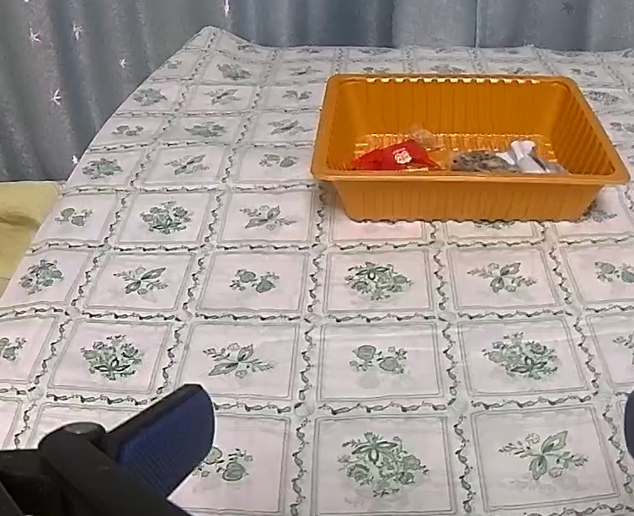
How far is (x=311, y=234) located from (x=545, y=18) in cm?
64.6

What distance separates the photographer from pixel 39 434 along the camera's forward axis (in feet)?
1.322

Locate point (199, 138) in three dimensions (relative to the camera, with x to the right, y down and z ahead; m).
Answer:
(-0.138, -0.135, 0.708)

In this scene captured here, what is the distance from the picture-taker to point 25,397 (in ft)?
1.409

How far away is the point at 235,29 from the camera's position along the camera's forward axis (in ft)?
3.143

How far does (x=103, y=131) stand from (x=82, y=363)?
0.379 meters

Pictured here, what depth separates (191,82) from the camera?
828mm

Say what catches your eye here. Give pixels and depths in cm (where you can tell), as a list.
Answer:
- orange tray [471,202]: 53.6 cm
- worktop [403,312]: 47.8 cm
- snacks [466,158]

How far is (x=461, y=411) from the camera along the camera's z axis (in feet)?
1.307

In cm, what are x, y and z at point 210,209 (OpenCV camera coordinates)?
(-10.3, -4.6, 59.9)

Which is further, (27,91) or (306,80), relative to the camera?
(27,91)

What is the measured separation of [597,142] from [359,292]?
26.8cm

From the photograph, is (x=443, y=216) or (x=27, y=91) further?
(x=27, y=91)

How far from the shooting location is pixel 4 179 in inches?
46.36

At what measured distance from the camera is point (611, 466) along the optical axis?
34.8cm

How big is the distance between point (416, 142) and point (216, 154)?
21.6cm

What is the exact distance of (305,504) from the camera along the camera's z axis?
1.169 feet

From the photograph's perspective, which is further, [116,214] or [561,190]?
[116,214]
